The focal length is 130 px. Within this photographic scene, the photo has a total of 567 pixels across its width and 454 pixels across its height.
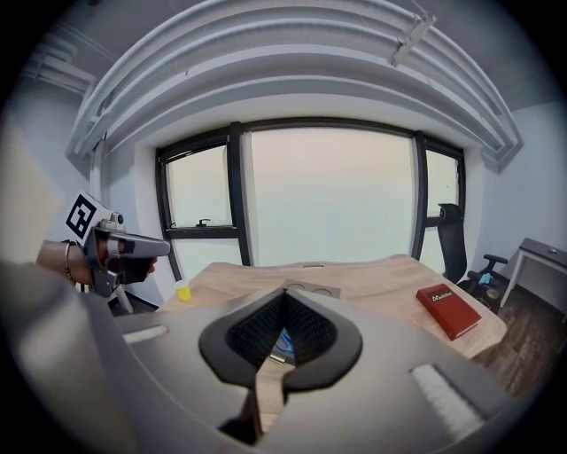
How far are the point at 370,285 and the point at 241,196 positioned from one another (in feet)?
3.329

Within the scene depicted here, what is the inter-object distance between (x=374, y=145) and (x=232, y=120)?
1.200 meters

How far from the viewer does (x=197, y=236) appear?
1.146m

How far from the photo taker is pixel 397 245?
3.639 ft

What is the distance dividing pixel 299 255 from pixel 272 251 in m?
0.244

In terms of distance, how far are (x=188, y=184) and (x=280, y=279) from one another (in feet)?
4.004

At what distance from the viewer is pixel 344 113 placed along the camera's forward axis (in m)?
0.808

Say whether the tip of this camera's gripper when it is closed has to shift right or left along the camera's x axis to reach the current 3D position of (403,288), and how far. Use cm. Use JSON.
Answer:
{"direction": "right", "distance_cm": 54.9}

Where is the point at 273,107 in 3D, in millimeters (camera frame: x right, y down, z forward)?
(-86, -805, 747)

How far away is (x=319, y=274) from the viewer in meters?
0.689

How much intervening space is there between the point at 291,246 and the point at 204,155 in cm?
114.6

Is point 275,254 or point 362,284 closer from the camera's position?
point 362,284

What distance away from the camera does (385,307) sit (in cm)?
39.5

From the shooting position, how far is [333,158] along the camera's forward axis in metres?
1.000

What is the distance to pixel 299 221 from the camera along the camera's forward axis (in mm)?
1122

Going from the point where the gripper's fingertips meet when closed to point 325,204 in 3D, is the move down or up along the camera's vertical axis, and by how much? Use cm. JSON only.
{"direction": "up", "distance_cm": 22.1}

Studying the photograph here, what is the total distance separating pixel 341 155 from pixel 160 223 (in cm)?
185.6

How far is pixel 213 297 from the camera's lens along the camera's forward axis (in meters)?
0.524

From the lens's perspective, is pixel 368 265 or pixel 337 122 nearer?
pixel 368 265

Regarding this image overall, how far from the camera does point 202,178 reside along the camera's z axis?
108.1 cm

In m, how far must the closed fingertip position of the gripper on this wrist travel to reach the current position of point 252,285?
0.600

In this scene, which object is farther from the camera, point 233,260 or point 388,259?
point 233,260

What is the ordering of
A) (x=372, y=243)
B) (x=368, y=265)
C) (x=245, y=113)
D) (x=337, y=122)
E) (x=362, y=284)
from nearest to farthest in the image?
(x=362, y=284) → (x=368, y=265) → (x=245, y=113) → (x=337, y=122) → (x=372, y=243)

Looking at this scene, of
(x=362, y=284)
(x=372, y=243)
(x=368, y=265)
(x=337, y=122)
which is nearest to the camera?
(x=362, y=284)

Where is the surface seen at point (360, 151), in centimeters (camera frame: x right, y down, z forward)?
(63.3, -62.5, 97.0)

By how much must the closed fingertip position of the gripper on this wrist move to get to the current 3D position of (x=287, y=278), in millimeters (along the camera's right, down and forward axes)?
(16, 233, 566)

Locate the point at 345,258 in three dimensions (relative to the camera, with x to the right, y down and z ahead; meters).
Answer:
(0.552, 0.317, 1.166)
